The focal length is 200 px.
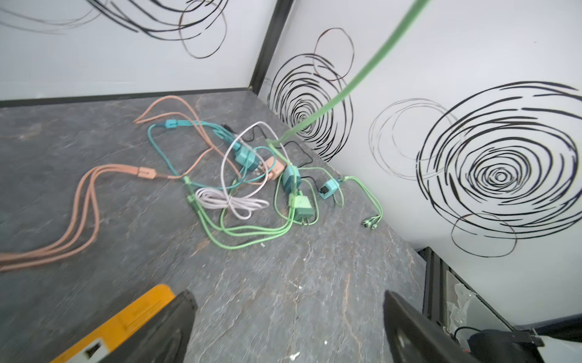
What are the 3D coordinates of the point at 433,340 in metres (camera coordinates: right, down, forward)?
(0.045, 0.046, 0.063)

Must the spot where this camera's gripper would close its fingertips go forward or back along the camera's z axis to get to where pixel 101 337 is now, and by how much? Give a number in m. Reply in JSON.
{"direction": "forward", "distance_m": 0.090}

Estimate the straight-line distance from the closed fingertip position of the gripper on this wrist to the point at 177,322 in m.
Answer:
0.04

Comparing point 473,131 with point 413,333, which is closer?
point 413,333

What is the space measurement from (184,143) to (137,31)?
0.703 feet

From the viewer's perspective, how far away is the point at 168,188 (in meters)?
0.33

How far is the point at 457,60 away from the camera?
422 mm

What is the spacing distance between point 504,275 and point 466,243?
0.341ft

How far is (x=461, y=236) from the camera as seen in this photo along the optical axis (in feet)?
1.74

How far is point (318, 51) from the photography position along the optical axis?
0.57 meters

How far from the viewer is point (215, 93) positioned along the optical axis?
55.8 cm

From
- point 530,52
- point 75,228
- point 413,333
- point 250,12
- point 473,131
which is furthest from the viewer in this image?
point 250,12

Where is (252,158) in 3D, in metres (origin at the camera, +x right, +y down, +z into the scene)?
(-0.077, -0.051, 0.426)

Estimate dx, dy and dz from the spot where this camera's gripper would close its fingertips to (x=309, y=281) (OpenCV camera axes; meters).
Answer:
(0.036, 0.104, 0.254)

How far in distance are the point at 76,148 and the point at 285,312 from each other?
1.267 feet

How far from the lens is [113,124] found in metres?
0.36

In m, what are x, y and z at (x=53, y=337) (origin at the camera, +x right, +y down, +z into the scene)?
(-0.221, 0.135, 0.190)

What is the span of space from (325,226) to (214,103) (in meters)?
0.40

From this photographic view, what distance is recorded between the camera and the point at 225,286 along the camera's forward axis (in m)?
0.28

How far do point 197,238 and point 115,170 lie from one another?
0.15 m

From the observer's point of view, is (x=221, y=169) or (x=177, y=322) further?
(x=221, y=169)

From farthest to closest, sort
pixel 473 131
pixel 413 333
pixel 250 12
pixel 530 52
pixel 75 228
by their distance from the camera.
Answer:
1. pixel 250 12
2. pixel 473 131
3. pixel 530 52
4. pixel 75 228
5. pixel 413 333

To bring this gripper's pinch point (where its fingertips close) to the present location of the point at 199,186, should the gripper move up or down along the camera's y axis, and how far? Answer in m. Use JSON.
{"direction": "up", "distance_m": 0.047}

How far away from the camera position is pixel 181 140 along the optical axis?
1.326ft

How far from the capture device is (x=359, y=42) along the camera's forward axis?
0.51m

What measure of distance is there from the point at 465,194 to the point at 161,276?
643mm

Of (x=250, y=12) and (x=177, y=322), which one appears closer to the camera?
(x=177, y=322)
